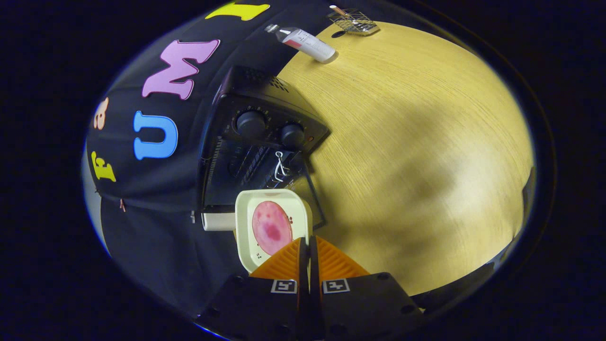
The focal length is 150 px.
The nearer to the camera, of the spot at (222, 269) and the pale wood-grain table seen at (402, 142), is the pale wood-grain table seen at (402, 142).
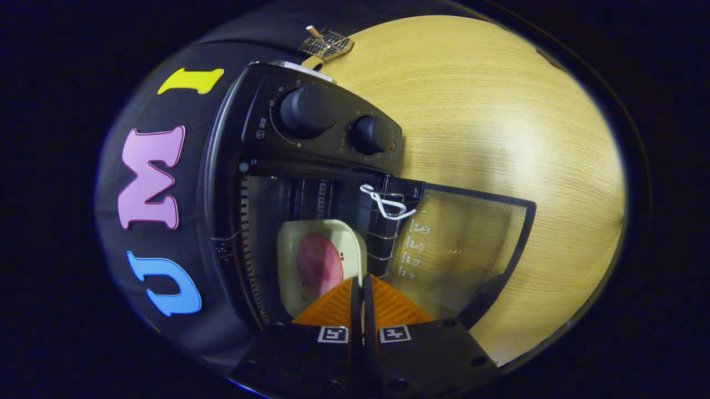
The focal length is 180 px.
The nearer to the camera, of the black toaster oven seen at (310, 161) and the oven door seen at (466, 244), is the black toaster oven.
